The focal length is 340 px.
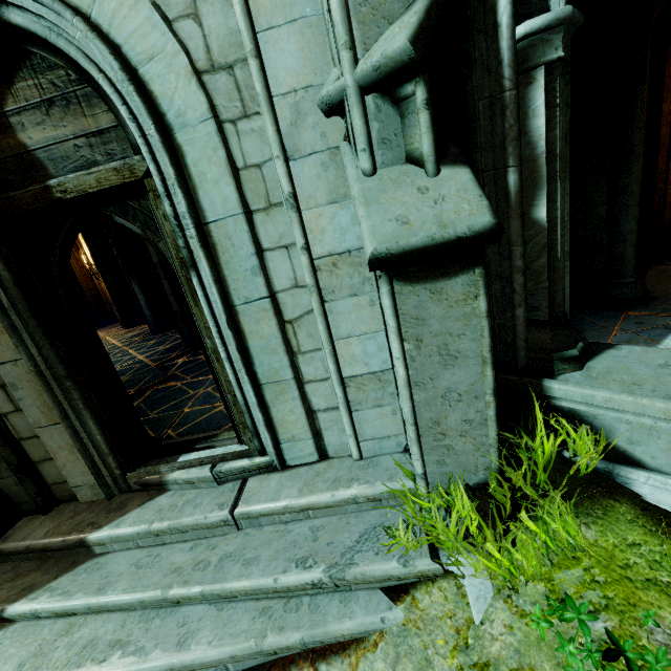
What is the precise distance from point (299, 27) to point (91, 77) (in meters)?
1.45

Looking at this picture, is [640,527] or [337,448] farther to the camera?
[337,448]

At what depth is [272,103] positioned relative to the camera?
2170 mm

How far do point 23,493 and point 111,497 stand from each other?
91cm

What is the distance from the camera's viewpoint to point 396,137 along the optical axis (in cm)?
192

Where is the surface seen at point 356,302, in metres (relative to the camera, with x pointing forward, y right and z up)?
(2.63, 0.17, 0.26)

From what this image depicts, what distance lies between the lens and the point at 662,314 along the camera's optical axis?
13.1 ft

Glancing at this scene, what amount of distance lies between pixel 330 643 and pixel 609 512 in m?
1.97

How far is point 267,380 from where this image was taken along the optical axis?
2914 millimetres

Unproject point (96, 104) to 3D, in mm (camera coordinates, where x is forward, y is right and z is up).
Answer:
(2363, -1680, 1628)

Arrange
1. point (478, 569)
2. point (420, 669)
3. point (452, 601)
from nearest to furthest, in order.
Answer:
point (478, 569)
point (420, 669)
point (452, 601)

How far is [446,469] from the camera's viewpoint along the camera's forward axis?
7.73ft

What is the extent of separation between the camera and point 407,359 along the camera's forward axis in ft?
6.81

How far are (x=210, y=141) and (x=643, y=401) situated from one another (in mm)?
3231

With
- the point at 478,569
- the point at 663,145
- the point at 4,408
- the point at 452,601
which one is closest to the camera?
the point at 478,569

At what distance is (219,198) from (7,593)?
12.3ft

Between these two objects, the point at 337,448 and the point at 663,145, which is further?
the point at 663,145

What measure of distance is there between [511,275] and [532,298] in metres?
0.27

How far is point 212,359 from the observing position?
3020 millimetres

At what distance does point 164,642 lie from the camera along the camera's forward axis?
235 cm

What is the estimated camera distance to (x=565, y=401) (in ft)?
7.87

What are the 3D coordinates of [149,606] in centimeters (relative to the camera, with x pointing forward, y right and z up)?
(258, -143, -208)
